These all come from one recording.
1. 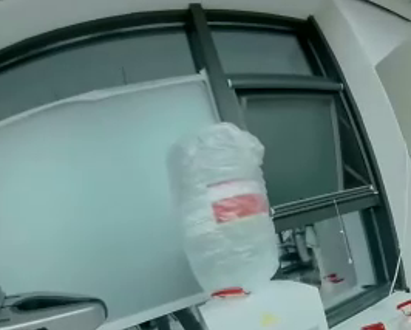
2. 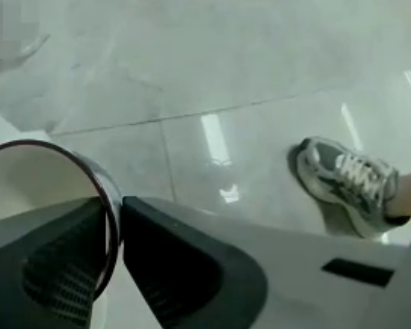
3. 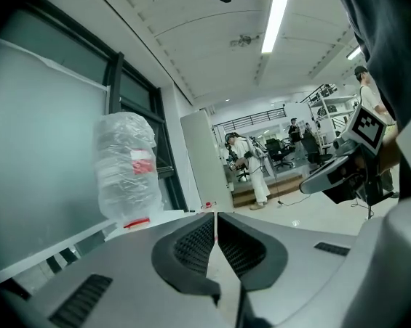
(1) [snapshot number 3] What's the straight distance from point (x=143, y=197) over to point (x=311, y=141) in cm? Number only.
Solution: 392.0
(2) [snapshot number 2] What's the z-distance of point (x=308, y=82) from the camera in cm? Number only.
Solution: 50.8
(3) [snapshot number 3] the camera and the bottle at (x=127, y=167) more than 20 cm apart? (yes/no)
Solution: Yes.
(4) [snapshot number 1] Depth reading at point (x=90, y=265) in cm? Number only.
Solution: 110.9
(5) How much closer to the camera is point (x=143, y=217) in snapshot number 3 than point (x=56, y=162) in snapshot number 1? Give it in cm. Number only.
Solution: 89.6
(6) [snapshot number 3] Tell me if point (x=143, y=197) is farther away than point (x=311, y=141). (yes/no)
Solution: No.
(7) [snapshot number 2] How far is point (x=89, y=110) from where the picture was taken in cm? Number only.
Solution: 35.8
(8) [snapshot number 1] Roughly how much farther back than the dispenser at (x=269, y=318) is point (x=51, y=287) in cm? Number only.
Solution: 57.1
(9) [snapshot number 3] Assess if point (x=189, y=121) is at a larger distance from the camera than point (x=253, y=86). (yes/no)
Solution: No.
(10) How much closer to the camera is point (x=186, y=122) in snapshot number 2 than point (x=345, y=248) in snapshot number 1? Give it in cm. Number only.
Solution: 106.0
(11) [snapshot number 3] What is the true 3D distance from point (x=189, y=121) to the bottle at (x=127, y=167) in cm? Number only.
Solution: 154.8
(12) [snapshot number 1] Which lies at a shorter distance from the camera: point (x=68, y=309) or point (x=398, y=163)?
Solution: point (x=68, y=309)
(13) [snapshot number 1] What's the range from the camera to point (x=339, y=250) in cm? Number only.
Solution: 145.7
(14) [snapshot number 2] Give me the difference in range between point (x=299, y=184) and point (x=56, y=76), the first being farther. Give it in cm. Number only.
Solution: 10.0
